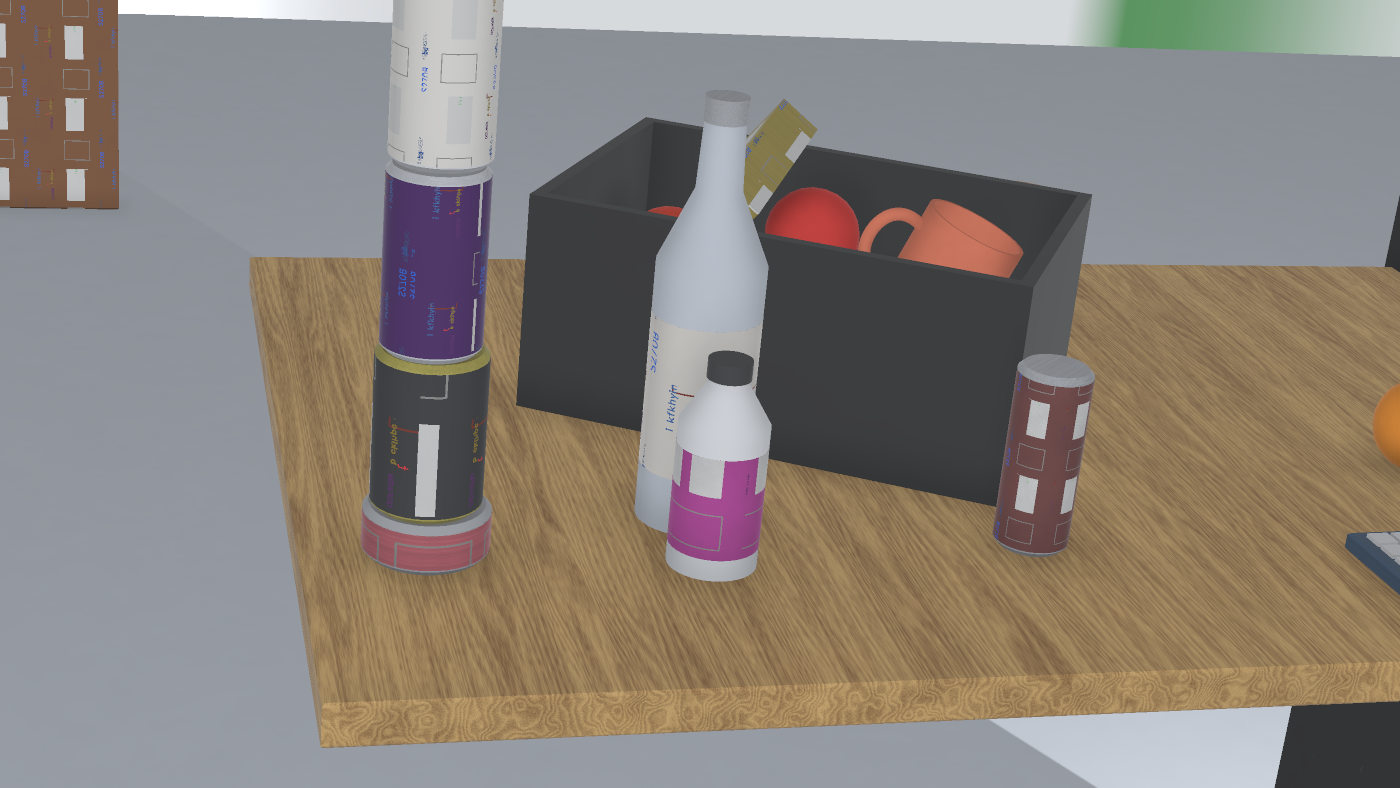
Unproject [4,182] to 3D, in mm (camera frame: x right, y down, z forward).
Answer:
(-1347, -410, 4417)

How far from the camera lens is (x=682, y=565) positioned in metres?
1.508

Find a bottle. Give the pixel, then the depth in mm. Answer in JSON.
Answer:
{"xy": [700, 296], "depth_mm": 1500}

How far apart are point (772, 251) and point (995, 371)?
182mm

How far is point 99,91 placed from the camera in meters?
4.392

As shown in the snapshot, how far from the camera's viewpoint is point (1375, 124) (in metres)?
6.081

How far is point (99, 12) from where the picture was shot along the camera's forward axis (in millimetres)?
4335

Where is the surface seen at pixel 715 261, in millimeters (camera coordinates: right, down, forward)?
(10, -87, 1496)

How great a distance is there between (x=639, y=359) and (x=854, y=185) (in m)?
0.280

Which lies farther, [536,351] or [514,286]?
[514,286]

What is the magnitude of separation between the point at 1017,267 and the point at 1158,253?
3071 mm

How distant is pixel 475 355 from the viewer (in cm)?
144.6

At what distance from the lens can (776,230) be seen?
1813mm

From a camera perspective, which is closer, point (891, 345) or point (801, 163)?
point (891, 345)

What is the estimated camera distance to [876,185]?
1.869m

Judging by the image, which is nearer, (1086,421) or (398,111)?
(398,111)

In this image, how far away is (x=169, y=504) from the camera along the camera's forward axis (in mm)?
3281

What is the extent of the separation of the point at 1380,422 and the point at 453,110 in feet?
2.670
